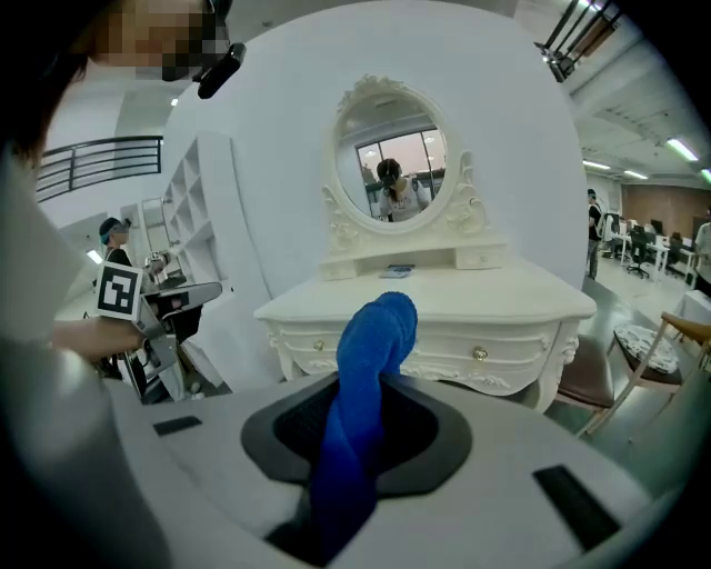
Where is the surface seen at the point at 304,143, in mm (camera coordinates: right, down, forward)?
(-265, -713, 651)

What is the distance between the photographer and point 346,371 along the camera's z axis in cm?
8.9

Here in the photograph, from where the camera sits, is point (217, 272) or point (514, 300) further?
point (217, 272)

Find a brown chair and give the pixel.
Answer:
(589, 382)

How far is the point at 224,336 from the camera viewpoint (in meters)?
0.829

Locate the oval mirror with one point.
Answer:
[392,167]

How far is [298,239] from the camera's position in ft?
2.901

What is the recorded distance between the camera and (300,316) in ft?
1.467

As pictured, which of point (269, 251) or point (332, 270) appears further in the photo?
point (269, 251)

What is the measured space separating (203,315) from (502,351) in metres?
1.246

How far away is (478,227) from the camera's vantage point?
0.534 meters

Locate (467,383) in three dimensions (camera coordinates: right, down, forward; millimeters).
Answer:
(279, 246, 352)

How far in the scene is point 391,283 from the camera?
0.537 m

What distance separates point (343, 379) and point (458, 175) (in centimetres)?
72.5

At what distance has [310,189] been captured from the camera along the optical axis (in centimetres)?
74.0

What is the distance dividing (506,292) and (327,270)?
0.625 m

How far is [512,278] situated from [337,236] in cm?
69.4

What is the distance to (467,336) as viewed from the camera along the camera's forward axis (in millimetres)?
311

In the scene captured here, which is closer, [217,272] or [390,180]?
[390,180]
